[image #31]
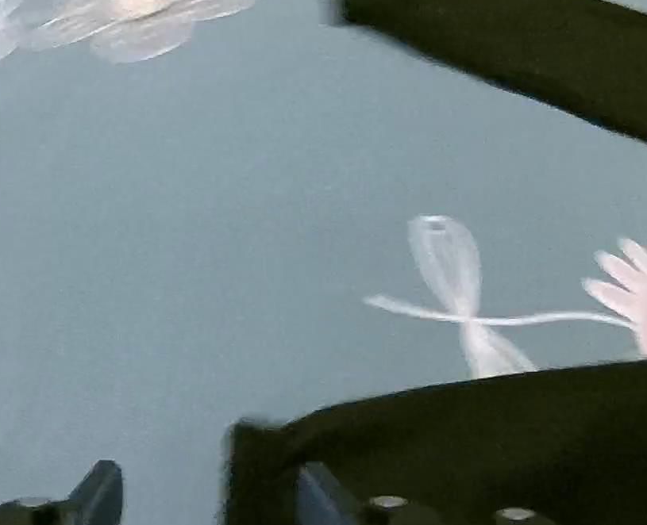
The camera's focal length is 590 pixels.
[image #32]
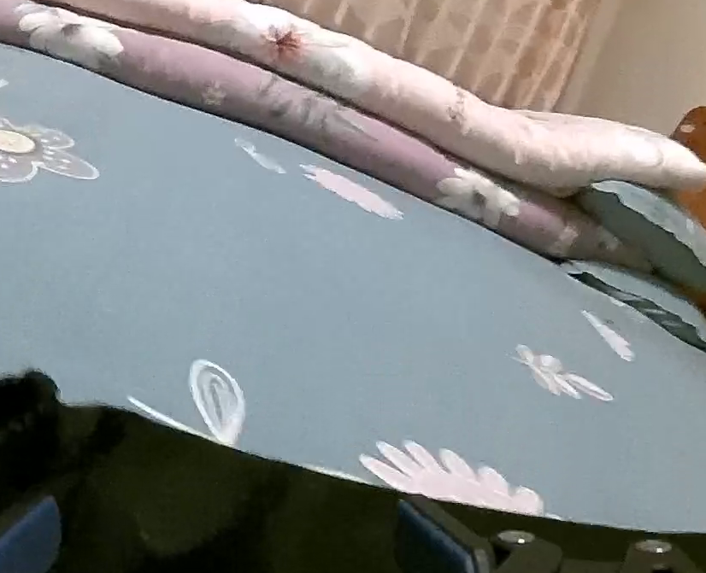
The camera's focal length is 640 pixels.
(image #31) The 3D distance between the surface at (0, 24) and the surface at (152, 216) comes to 32.1 centimeters.
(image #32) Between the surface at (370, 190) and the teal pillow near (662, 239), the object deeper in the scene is the teal pillow near (662, 239).
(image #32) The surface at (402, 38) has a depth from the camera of 237.8 centimeters.
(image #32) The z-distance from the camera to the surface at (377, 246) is 66.8 centimeters.
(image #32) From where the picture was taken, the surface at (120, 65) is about 95.8 centimeters away.
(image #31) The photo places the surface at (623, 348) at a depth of 26.0 centimeters.
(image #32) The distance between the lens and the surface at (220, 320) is 36.7 centimeters.
